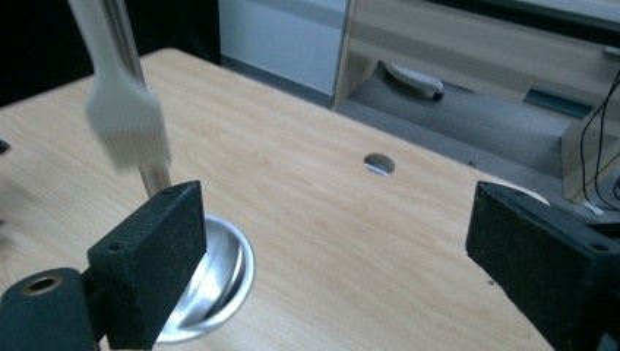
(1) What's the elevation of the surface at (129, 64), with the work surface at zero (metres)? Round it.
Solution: 0.23
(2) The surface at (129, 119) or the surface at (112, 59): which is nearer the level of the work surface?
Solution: surface at (129, 119)
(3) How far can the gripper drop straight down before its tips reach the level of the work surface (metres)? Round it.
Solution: 0.23
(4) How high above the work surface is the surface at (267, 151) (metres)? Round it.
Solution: 0.00
